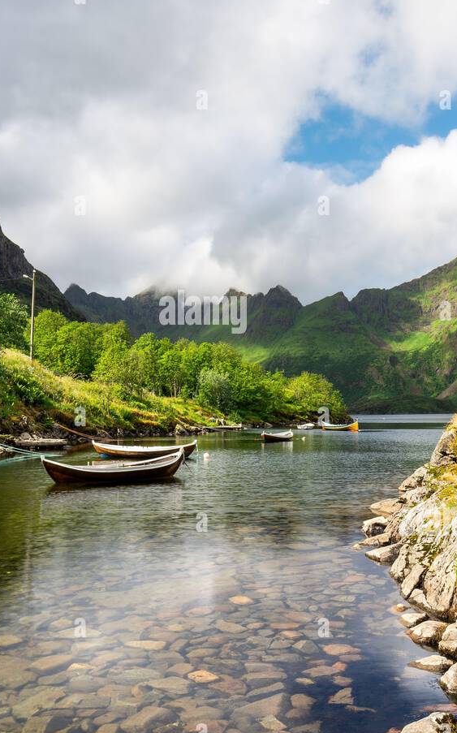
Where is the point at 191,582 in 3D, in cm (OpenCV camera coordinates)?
(-114, 659, 1750)

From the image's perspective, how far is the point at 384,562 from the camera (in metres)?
19.9

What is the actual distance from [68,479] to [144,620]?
1073 inches

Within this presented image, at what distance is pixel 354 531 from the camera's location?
84.7ft

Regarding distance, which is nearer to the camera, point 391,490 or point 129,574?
point 129,574

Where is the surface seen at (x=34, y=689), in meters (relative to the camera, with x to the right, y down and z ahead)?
(-3.49, 5.80, 10.24)

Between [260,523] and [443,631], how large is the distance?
50.6 feet

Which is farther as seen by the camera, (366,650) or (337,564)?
(337,564)

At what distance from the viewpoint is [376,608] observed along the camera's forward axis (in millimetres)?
15181

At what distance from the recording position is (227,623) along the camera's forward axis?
1387cm

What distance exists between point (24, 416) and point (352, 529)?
186ft

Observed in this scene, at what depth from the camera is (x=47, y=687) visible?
1033 centimetres

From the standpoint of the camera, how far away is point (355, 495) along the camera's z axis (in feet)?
126

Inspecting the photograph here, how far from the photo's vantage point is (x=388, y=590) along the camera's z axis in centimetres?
1684

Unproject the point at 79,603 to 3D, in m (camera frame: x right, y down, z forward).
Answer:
(-4.00, 6.37, 15.29)

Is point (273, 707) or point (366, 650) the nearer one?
point (273, 707)

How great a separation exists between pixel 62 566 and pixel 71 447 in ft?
185

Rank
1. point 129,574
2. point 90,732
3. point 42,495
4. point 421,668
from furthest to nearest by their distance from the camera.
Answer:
point 42,495 → point 129,574 → point 421,668 → point 90,732

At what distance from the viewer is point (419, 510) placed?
1973cm

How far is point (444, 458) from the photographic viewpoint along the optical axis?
25.8 meters

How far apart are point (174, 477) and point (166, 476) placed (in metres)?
2.30

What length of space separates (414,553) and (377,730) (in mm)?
9171

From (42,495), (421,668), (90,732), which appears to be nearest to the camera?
(90,732)
